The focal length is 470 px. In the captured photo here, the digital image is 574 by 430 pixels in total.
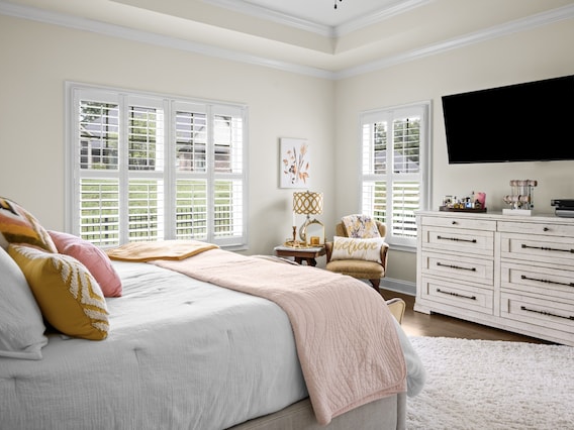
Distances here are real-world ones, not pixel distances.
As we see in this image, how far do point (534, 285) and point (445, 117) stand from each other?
5.65 ft

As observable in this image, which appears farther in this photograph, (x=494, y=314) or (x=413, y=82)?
(x=413, y=82)

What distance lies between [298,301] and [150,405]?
75 cm

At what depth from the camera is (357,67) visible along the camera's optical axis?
5.61 meters

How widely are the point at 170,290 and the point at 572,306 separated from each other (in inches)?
115

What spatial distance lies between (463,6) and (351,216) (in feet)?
7.45

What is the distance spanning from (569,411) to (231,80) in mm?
4084

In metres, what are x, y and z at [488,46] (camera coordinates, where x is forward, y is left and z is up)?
(4.39, -1.88, 1.57)

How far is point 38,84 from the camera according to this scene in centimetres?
386

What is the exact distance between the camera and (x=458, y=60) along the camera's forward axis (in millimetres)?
4640

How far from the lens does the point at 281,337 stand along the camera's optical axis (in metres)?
1.87

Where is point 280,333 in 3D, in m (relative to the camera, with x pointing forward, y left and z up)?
(1.87, 0.03, -0.47)

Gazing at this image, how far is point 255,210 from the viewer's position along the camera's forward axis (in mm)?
5256

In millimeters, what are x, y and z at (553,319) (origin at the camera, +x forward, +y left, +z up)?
(3544, -1999, -785)

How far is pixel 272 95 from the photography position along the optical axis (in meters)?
5.35

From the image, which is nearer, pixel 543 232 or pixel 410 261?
pixel 543 232

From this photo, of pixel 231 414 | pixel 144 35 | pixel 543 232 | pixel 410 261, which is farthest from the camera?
pixel 410 261

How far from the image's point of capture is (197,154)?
15.7ft

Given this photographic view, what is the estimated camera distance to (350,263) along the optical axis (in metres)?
4.62

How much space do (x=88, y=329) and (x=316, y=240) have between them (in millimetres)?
3741

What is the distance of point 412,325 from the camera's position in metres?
4.09

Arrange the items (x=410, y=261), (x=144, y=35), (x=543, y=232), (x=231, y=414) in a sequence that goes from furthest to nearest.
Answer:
(x=410, y=261) → (x=144, y=35) → (x=543, y=232) → (x=231, y=414)

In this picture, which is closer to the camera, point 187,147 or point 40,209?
point 40,209
